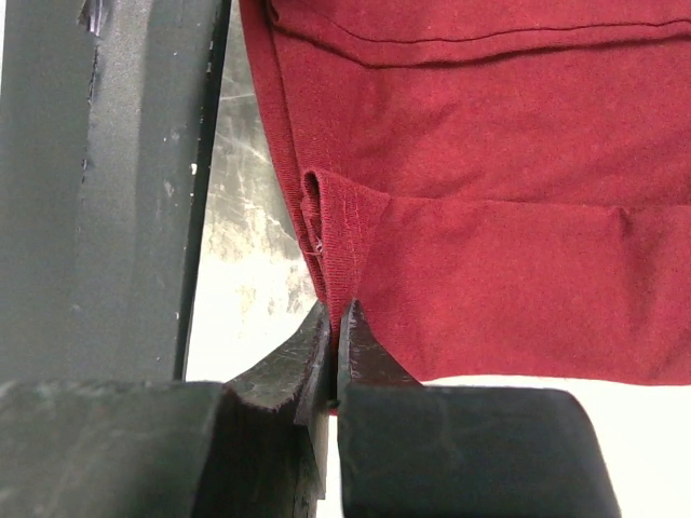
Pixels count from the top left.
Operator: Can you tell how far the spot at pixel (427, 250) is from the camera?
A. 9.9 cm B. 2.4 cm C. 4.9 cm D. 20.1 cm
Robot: D.
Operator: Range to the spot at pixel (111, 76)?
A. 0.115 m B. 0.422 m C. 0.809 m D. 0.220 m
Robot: D.
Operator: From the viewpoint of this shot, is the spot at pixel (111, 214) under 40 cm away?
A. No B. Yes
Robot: B.
